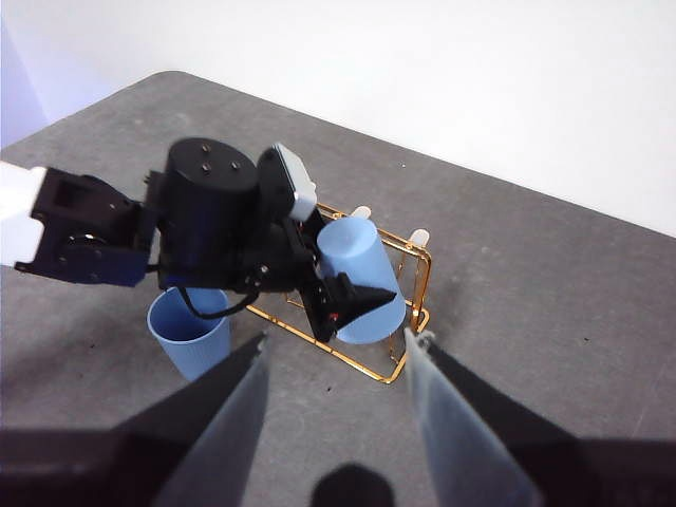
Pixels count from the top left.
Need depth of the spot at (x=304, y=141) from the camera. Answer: That's 36.7 in.
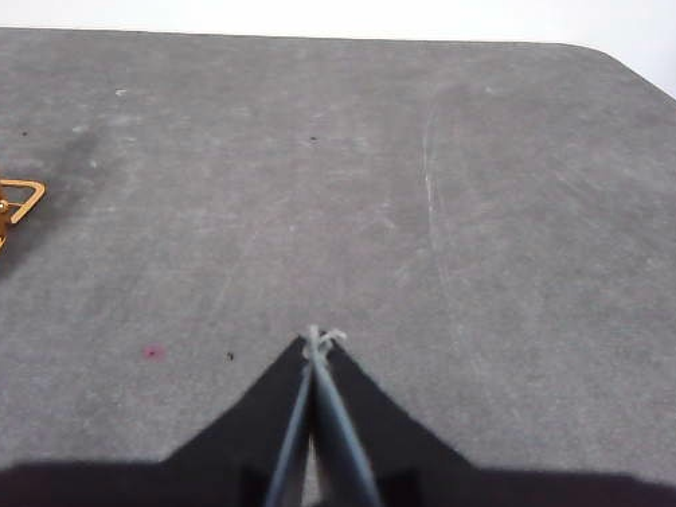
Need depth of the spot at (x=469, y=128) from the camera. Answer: That's 20.7 in.
